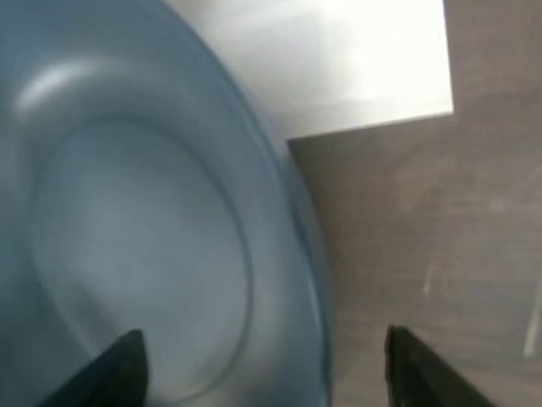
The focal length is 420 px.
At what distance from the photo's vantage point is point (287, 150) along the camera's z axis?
13.8 centimetres

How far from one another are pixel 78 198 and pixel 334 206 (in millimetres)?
102

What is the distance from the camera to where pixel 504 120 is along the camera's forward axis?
0.11 meters

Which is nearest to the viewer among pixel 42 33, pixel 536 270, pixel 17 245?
pixel 536 270

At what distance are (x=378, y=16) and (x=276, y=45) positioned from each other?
0.03 m

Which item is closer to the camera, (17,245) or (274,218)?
(274,218)

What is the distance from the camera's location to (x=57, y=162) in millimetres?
167

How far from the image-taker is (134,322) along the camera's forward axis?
165 millimetres

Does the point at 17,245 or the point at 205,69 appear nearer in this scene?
the point at 205,69

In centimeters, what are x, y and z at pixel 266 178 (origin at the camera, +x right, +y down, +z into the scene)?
(-0.2, -0.8, 13.4)

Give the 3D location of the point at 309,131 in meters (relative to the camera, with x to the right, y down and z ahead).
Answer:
(0.012, -0.023, 0.136)

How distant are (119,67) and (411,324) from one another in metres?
0.13

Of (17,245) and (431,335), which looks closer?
(431,335)

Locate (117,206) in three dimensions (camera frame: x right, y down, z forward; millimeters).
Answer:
(-58, 1, 159)

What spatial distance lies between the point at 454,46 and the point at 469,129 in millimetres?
23

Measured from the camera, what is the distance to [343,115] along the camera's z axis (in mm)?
131

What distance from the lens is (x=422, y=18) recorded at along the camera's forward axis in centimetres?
11.8

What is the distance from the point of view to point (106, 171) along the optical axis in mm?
158

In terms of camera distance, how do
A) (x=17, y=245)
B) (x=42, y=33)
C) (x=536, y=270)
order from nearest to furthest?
1. (x=536, y=270)
2. (x=42, y=33)
3. (x=17, y=245)

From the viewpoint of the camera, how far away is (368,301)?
0.455 ft

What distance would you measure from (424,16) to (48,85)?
13.2 centimetres

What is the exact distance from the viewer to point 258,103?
14.1 centimetres

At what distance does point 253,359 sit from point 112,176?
0.08 meters
